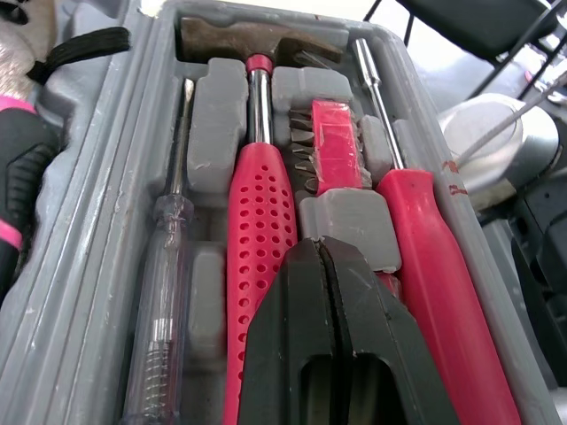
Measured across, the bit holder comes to 1.0 inches.
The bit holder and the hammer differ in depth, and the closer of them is the bit holder.
